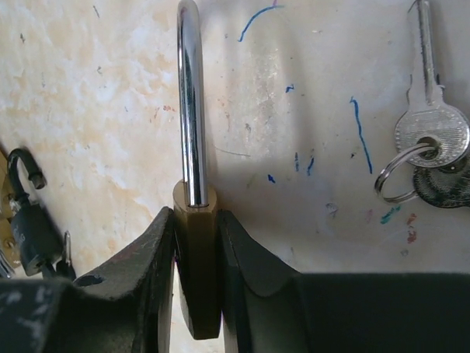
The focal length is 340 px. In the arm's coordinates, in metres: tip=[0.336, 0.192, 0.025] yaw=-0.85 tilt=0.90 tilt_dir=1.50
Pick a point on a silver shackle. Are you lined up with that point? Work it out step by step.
Silver shackle: at (189, 96)
Going straight down, the gripper lands at: (217, 207)
Gap right in the image ≈ 0.008 m (as if seen from straight overhead; perspective puts the point's pixel left of the landing spot)
Gap up in the image ≈ 0.053 m
Image right, in the arm's axes = (cos(yaw), sin(yaw)) = (cos(-0.85), sin(-0.85)) = (0.660, -0.751)
Image up, in the arm's axes = (-sin(yaw), cos(yaw)) = (0.751, 0.660)
Move = gap right × image right + gap up × image up = 0.008 × (0.660, -0.751) + 0.053 × (0.751, 0.660) = (0.045, 0.029) m
New position = tip + move = (0.336, 0.192) + (0.045, 0.029) = (0.381, 0.221) m
Distance to move = √(0.045² + 0.029²) = 0.054 m
Lined up (within 0.02 m)? 0.054 ≥ 0.02, so no
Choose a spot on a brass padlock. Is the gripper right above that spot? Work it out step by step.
Brass padlock: at (196, 291)
Going straight down, the gripper lands at: (217, 207)
Gap right in the image ≈ 0.019 m (as if seen from straight overhead; perspective puts the point's pixel left of the landing spot)
Gap up in the image ≈ -0.018 m
Image right, in the arm's axes = (cos(yaw), sin(yaw)) = (cos(-0.85), sin(-0.85)) = (0.660, -0.751)
Image up, in the arm's axes = (-sin(yaw), cos(yaw)) = (0.751, 0.660)
Move = gap right × image right + gap up × image up = 0.019 × (0.660, -0.751) + (-0.018) × (0.751, 0.660) = (-0.001, -0.026) m
New position = tip + move = (0.336, 0.192) + (-0.001, -0.026) = (0.335, 0.166) m
Distance to move = √((-0.001)² + (-0.026)²) = 0.026 m
Lined up (within 0.02 m)? 0.026 ≥ 0.02, so no
